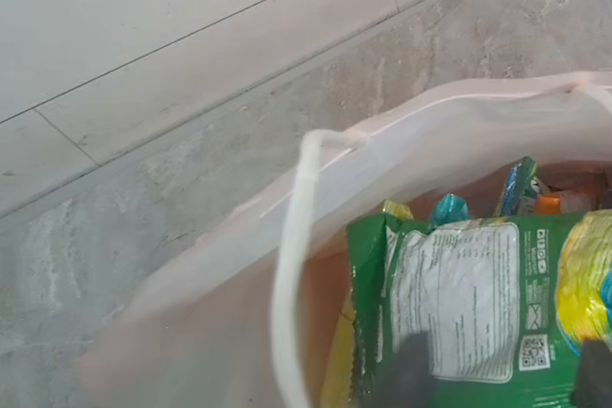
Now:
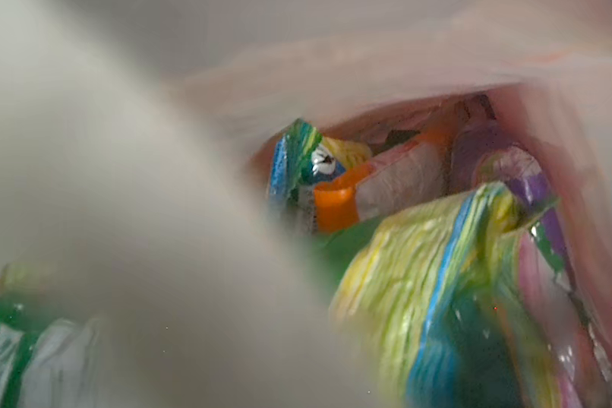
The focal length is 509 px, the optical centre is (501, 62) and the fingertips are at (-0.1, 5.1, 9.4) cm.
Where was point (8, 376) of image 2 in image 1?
[394, 250]
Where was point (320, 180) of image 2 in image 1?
[533, 194]
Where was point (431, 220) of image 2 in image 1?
out of view
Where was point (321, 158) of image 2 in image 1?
[534, 182]
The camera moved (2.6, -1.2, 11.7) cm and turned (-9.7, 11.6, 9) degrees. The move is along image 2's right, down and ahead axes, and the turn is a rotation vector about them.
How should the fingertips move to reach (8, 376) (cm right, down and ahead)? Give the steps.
Same point in image 1: (394, 250)
Lens distortion: small
Corrected for the turn = (394, 250) rotated by (9.7, -11.6, -9) degrees = (314, 187)
Shift in x = 314 - 8 = 306 px
Pixels from centre = 314 - 501 = -187 px
Depth = (focal length * move right - pixels from centre * move ahead) / shift = (509 * 2.6 - (-187) * 11.7) / 306 = (1323.4 - (-2187.9)) / 306 = 3511.3 / 306 = 11.5 cm
Right of the camera ≈ -11.2 cm
Down from the camera ≈ 6.6 cm
Offset = (right, down, depth) - fingertips = (-11.2, 6.6, 11.5) - (-0.1, 5.1, 9.4) = (-11.1, 1.5, 2.1) cm
Would closing now pinch that exact spot? no
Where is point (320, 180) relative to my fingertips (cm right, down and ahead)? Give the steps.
Same point in image 1: (533, 194)
Lens distortion: small
Corrected for the turn = (533, 194) rotated by (9.7, -11.6, -9) degrees = (443, 107)
Shift in x = 443 - 320 = 123 px
Pixels from centre = 443 - 501 = -58 px
Depth = (focal length * move right - pixels from centre * move ahead) / shift = (509 * 2.6 - (-58) * 11.7) / 123 = (1323.4 - (-678.6)) / 123 = 2002 / 123 = 16.3 cm
Right of the camera ≈ -5.8 cm
Down from the camera ≈ 3.5 cm
Offset = (right, down, depth) - fingertips = (-5.8, 3.5, 16.3) - (-0.1, 5.1, 9.4) = (-5.7, -1.6, 6.9) cm
Would closing now pinch that exact spot? no
